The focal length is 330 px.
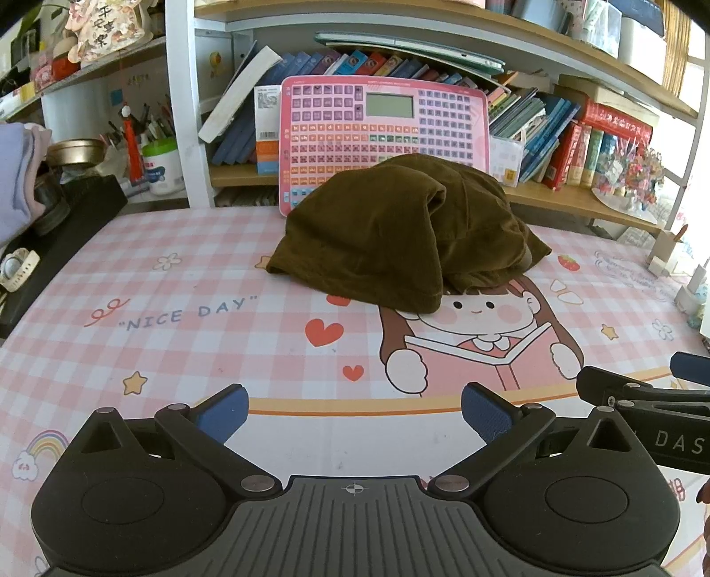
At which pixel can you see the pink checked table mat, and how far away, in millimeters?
(178, 337), 276 millimeters

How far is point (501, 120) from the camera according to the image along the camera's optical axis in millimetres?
458

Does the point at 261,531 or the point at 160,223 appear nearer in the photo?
the point at 261,531

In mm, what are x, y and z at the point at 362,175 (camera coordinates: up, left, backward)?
(131, -6, -316)

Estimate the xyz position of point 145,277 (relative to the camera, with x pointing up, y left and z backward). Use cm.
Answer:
(3.4, 25.5, -34.3)

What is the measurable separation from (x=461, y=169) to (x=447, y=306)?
180 mm

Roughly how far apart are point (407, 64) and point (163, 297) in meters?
0.477

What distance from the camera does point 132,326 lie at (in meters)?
0.282

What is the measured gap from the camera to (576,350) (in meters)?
0.280

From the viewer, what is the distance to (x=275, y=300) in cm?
31.9

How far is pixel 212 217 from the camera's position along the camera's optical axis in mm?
458

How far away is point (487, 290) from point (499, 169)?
0.888 ft

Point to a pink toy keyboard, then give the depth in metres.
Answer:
(384, 133), 0.425 metres

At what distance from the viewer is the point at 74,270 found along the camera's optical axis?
35.4 cm

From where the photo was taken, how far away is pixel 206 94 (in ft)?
1.512

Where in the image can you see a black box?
(58, 231)

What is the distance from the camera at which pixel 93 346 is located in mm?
257

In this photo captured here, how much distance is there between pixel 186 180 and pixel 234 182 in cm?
8.2

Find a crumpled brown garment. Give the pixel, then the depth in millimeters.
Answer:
(400, 235), 282 millimeters

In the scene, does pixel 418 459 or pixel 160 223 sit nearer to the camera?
pixel 418 459

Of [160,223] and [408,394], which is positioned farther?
[160,223]
